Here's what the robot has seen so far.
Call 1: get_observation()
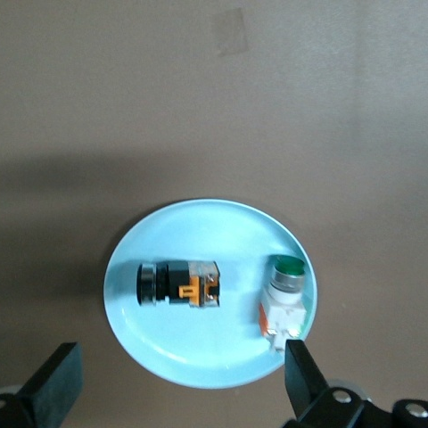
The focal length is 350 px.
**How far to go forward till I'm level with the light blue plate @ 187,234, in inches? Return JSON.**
{"estimate_in": 5.4}

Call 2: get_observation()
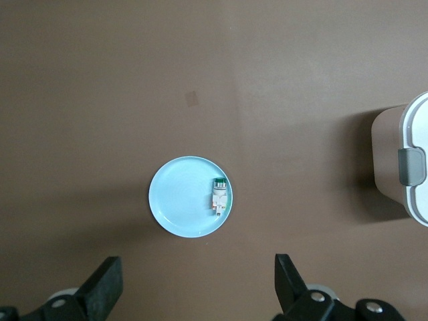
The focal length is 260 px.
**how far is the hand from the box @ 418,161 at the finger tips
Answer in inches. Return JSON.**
{"estimate_in": 17.4}

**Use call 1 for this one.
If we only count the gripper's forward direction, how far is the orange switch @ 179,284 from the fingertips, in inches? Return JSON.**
{"estimate_in": 4.4}

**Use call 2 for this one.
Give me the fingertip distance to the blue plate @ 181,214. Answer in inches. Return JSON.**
{"estimate_in": 17.0}

